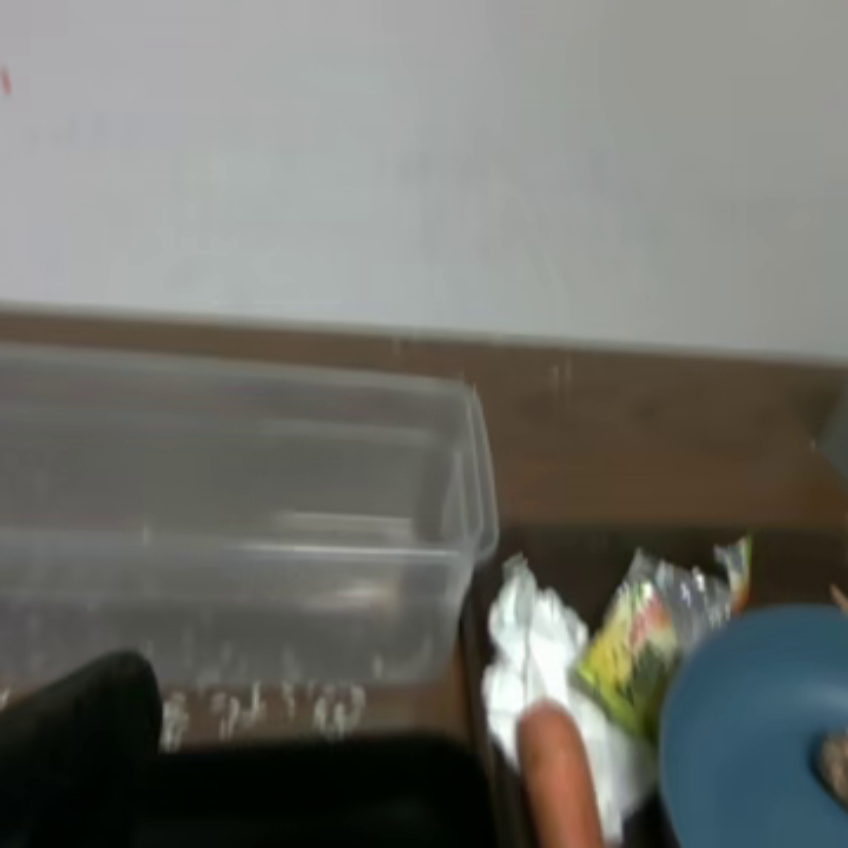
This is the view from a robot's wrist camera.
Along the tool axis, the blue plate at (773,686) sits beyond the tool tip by 21 cm.
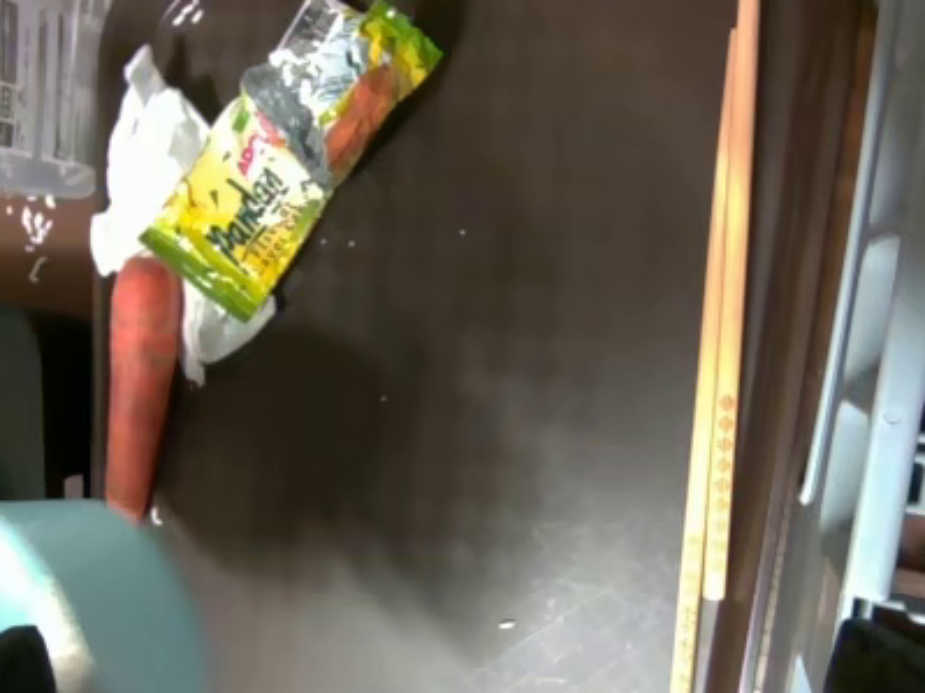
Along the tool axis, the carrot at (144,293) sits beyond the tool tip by 24 cm.
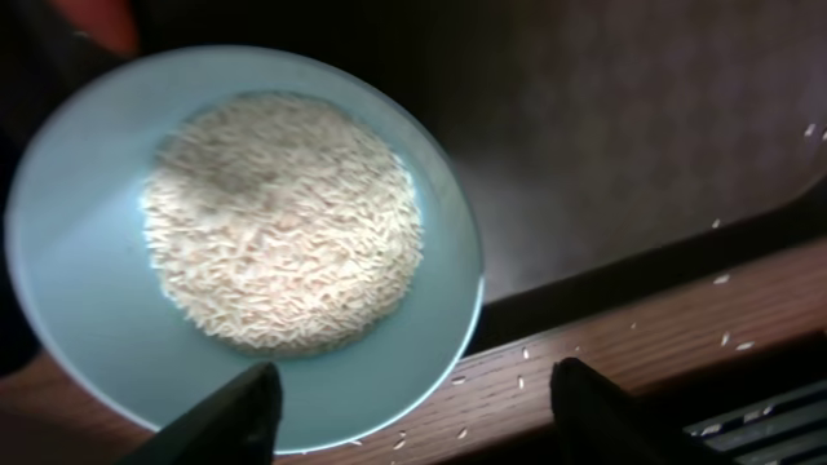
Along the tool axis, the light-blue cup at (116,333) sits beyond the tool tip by 3 cm.
